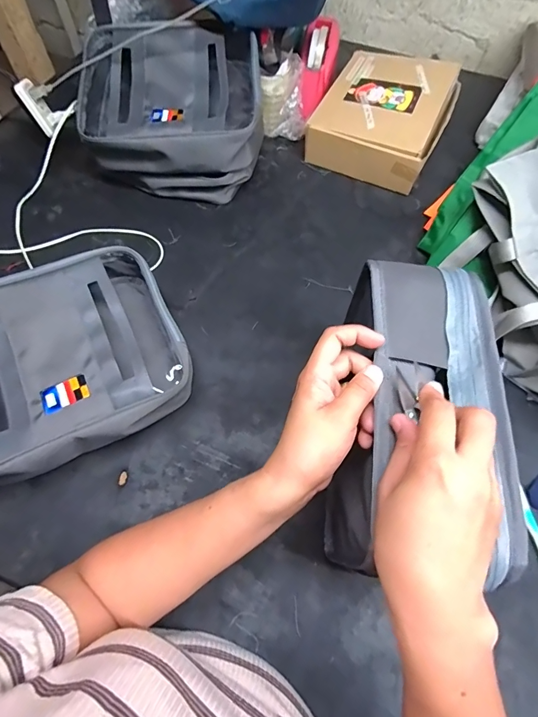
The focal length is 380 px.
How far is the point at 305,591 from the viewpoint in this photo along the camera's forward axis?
1.338ft

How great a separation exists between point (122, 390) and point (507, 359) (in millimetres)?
515

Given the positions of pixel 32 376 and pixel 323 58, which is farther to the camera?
pixel 323 58

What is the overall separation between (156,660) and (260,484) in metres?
0.12

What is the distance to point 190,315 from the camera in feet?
1.83

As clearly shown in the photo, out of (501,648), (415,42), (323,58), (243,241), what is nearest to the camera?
(501,648)

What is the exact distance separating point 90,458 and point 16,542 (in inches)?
4.31

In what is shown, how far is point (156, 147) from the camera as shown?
0.56 meters

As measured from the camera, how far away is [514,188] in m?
0.46

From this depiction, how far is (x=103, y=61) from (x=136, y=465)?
0.62 metres

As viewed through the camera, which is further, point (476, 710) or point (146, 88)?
point (146, 88)

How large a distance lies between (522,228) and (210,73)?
521 millimetres

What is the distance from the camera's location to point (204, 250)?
24.38 inches

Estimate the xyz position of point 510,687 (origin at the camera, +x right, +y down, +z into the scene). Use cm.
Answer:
(24.1, 33.0, 37.8)

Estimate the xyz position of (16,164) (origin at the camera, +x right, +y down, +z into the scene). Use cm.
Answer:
(-46.6, -35.9, 69.8)

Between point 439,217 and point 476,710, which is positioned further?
point 439,217

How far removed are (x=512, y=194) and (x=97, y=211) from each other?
0.61 metres

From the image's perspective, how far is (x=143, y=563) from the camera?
0.29m

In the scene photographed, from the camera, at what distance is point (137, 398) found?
0.42m

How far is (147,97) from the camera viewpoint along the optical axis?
0.59 metres

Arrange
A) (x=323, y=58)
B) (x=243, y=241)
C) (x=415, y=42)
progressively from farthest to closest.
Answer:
(x=415, y=42) → (x=323, y=58) → (x=243, y=241)

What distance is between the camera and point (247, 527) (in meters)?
0.28

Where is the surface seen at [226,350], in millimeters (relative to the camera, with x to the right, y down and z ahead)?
(-59, -11, 531)
